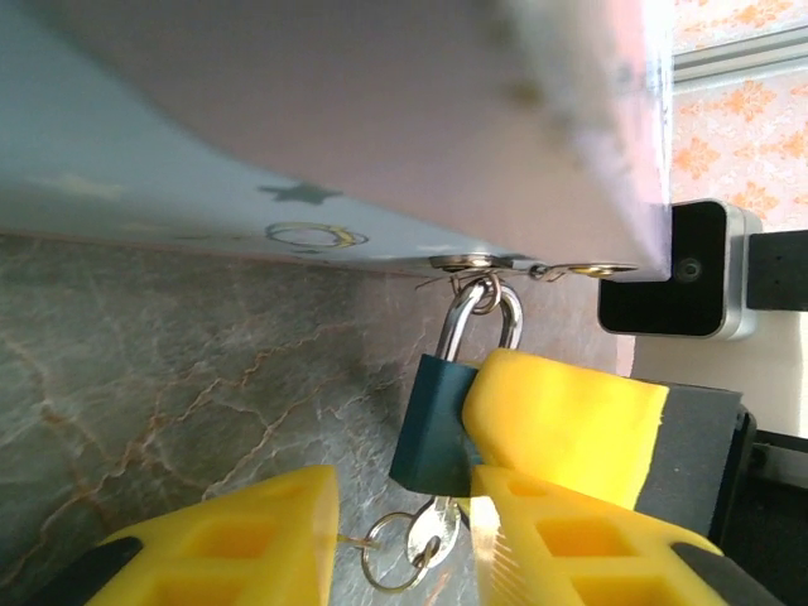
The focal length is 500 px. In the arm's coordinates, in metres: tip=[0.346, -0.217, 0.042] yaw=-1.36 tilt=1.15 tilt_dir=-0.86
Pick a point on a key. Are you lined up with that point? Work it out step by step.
Key: pixel (436, 537)
Spot straight below the gripper: (404, 487)
Error right in the image ≈ 0.007 m
Error up in the image ≈ -0.012 m
Image right, in the arm's axes = (cos(yaw), sin(yaw)) = (cos(-1.36), sin(-1.36)) = (0.209, -0.978)
Image up, in the arm's axes = (-sin(yaw), cos(yaw)) = (0.978, 0.209)
Move = error right * image right + error up * image up = 0.007 * (0.209, -0.978) + (-0.012) * (0.978, 0.209) = (-0.010, -0.009) m
New position = tip + move = (0.346, -0.217) + (-0.010, -0.009) = (0.336, -0.226) m
Length of the move = sqrt((-0.010)^2 + (-0.009)^2) = 0.013 m
Lined up (within 0.02 m)? 0.013 < 0.02, so yes
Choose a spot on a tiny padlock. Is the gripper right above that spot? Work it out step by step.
Tiny padlock: pixel (436, 423)
Spot straight below the gripper: (404, 487)
Error right in the image ≈ -0.001 m
Error up in the image ≈ 0.013 m
Image right, in the arm's axes = (cos(yaw), sin(yaw)) = (cos(-1.36), sin(-1.36)) = (0.209, -0.978)
Image up, in the arm's axes = (-sin(yaw), cos(yaw)) = (0.978, 0.209)
Move = error right * image right + error up * image up = -0.001 * (0.209, -0.978) + 0.013 * (0.978, 0.209) = (0.013, 0.004) m
New position = tip + move = (0.346, -0.217) + (0.013, 0.004) = (0.359, -0.213) m
Length of the move = sqrt(0.013^2 + 0.004^2) = 0.014 m
Lined up (within 0.02 m)? 0.014 < 0.02, so yes
